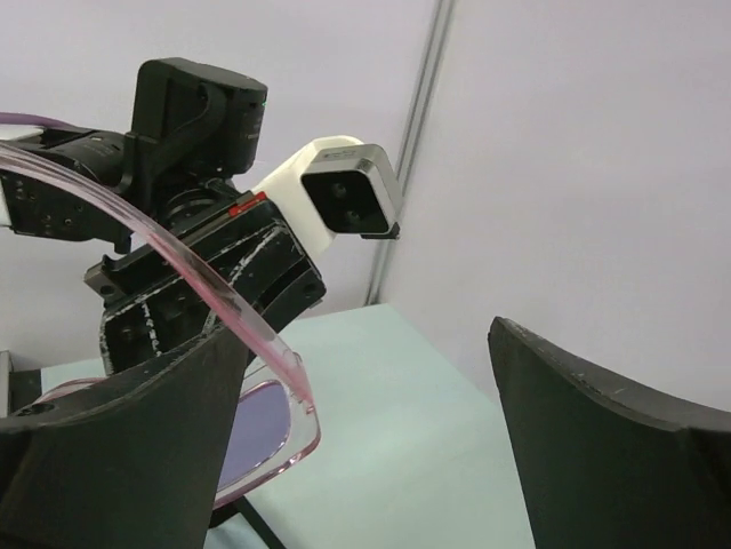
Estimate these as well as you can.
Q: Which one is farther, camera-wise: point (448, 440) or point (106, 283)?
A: point (448, 440)
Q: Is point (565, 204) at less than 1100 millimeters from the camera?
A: Yes.
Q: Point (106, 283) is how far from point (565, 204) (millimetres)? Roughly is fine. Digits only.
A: 646
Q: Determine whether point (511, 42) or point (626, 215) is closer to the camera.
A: point (626, 215)
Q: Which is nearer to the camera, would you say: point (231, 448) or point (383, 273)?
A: point (231, 448)
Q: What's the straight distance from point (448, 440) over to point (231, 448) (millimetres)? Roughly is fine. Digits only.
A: 652
